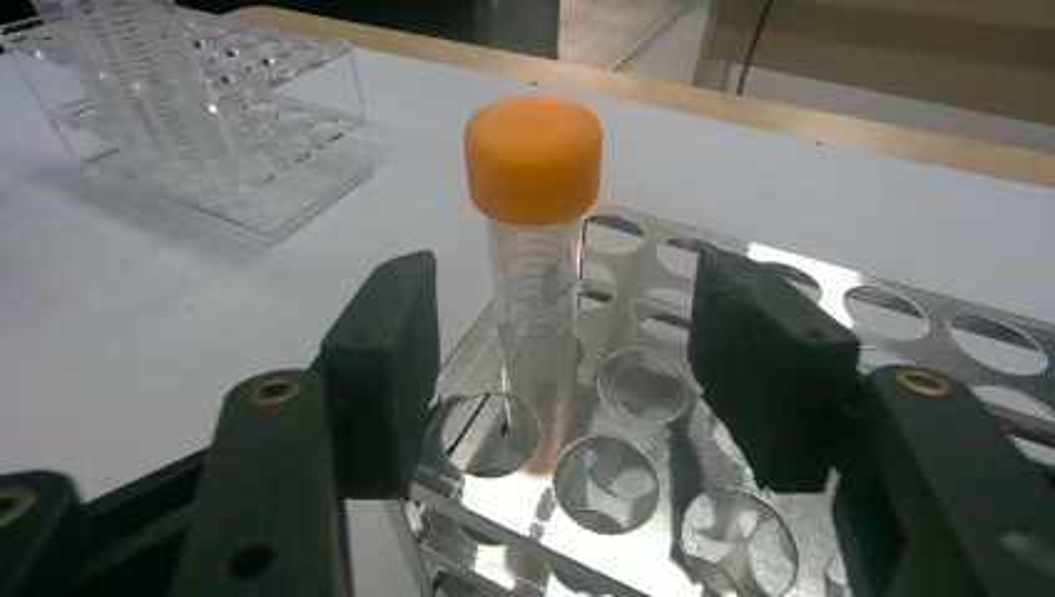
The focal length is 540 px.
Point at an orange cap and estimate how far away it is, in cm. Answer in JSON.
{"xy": [533, 133], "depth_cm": 7.9}
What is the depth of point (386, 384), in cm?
7.2
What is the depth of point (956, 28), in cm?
114.3
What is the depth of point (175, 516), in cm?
6.2
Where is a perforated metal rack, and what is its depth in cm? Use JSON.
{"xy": [528, 501], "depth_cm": 9.6}
